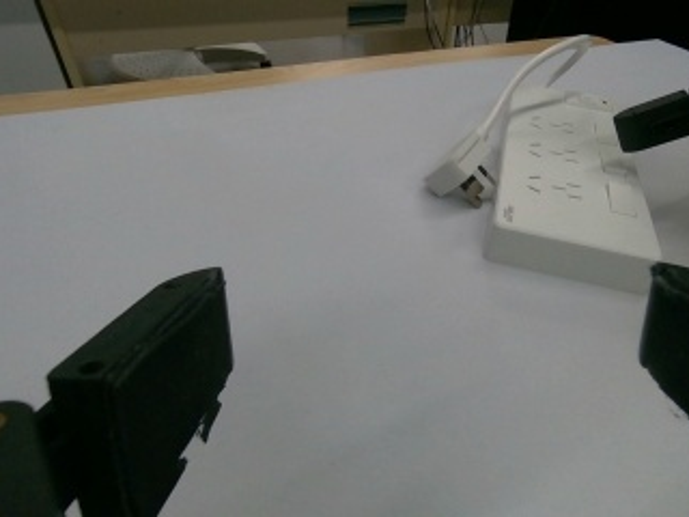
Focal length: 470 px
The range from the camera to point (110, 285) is 22.6 centimetres.
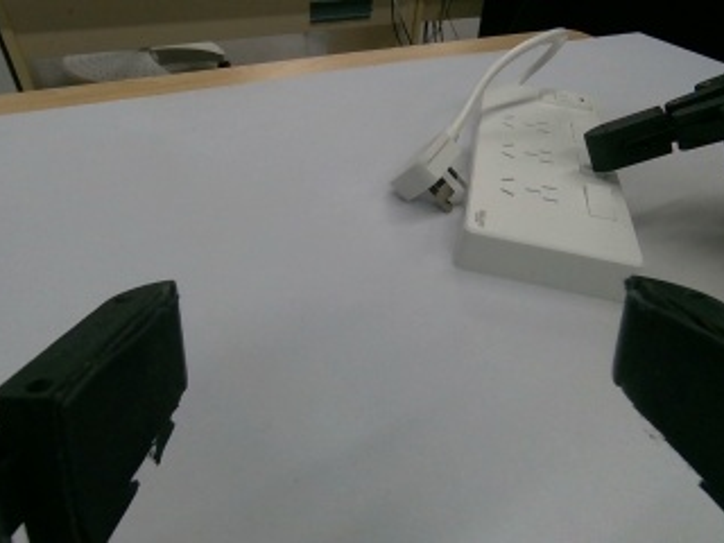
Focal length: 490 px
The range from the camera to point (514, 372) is 20.7 centimetres.
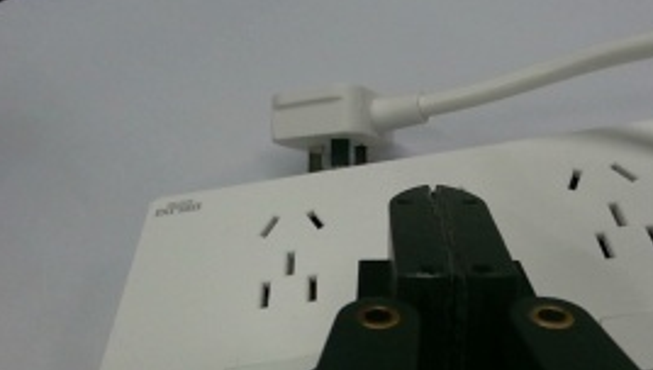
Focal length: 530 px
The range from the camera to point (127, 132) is 24.8 centimetres.
